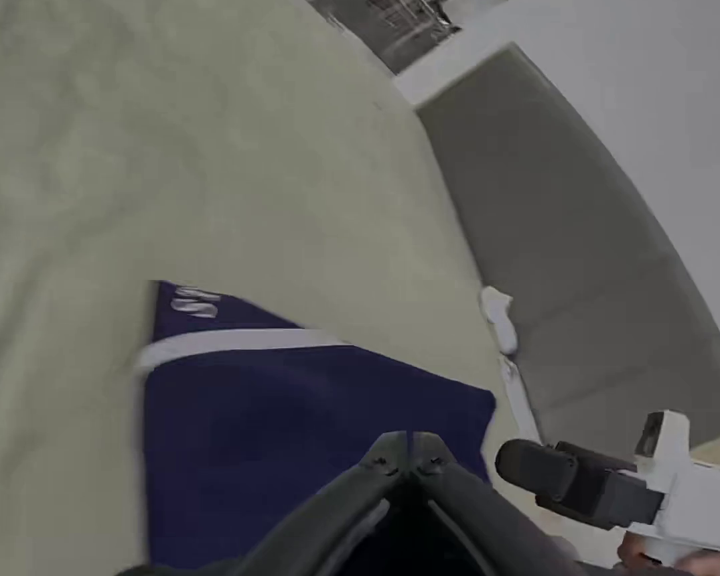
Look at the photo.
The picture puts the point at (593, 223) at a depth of 25.0 inches.
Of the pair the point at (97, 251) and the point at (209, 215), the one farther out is the point at (209, 215).
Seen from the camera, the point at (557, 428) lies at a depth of 22.8 inches.
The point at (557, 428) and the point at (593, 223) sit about 15.6 inches from each other.
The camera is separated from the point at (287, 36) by 22.7 inches.
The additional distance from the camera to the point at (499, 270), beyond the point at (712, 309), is 10.8 inches.
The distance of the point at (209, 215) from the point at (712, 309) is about 30.4 inches.
